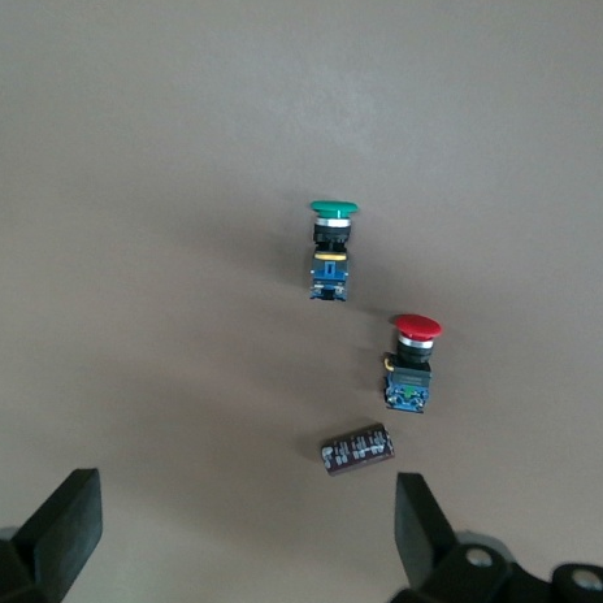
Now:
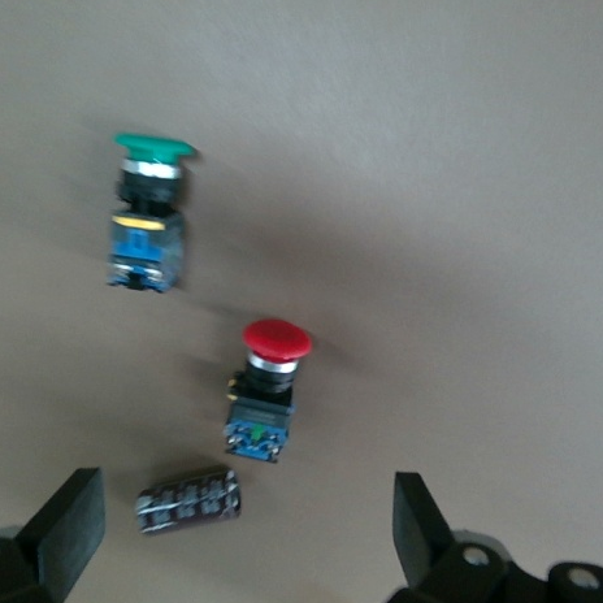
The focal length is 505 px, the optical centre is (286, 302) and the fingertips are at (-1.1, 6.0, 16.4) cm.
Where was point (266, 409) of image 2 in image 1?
[415, 375]
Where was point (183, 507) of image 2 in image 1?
[357, 452]
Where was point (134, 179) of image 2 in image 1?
[325, 230]
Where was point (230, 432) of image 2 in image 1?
[390, 393]
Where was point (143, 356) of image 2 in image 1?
[322, 348]
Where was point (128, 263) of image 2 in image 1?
[323, 283]
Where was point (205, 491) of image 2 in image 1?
[371, 439]
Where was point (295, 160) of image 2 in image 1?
[422, 208]
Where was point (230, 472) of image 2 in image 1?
[386, 426]
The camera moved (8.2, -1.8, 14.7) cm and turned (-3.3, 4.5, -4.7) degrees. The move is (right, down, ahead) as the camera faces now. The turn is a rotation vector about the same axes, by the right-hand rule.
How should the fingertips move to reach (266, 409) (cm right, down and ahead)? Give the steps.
In image 1: (415, 375)
Lens distortion: small
Without the rotation = (415, 375) rotated by (3.3, -4.5, 4.7) degrees = (368, 353)
Parallax in x = 368 - 266 = 102 px
Pixels from centre = 368 - 286 = 82 px
Depth = (focal length * move right - pixels from centre * move ahead) / parallax = (505 * 8.2 - 82 * 14.7) / 102 = (4141 - 1205.4) / 102 = 2935.6 / 102 = 28.8 cm
Right of the camera = (x - centre x) * depth / focal length = (266 - 286) * 28.8 / 505 = -1.1 cm
Down from the camera = (y - centre y) * depth / focal length = (409 - 302) * 28.8 / 505 = 6.1 cm
From the fingertips = (right, down, depth) - fingertips = (-1.1, 6.1, 28.8) - (-1.1, 6.0, 16.4) = (0.0, 0.1, 12.4) cm
Would closing now pinch that exact spot? no
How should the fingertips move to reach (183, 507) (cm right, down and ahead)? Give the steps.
In image 1: (357, 452)
Lens distortion: small
Without the rotation = (357, 452) rotated by (3.3, -4.5, 4.7) degrees = (305, 424)
Parallax in x = 305 - 183 = 122 px
Pixels from centre = 305 - 286 = 19 px
Depth = (focal length * move right - pixels from centre * move ahead) / parallax = (505 * 8.2 - 19 * 14.7) / 122 = (4141 - 279.3) / 122 = 3861.7 / 122 = 31.7 cm
Right of the camera = (x - centre x) * depth / focal length = (183 - 286) * 31.7 / 505 = -6.5 cm
Down from the camera = (y - centre y) * depth / focal length = (507 - 302) * 31.7 / 505 = 12.9 cm
From the fingertips = (right, down, depth) - fingertips = (-6.5, 12.9, 31.7) - (-1.1, 6.0, 16.4) = (-5.4, 6.9, 15.3) cm
Would closing now pinch that exact spot? no
